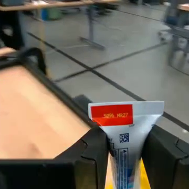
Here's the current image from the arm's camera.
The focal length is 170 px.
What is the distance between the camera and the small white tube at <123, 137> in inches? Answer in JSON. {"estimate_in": 3.2}
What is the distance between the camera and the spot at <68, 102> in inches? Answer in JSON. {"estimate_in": 17.0}
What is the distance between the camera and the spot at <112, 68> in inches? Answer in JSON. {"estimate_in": 95.8}
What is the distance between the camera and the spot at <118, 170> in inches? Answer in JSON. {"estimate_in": 3.4}
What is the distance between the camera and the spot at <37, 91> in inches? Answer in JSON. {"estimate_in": 19.4}
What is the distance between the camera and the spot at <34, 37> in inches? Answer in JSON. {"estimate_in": 132.0}
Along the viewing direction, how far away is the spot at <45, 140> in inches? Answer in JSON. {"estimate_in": 13.9}
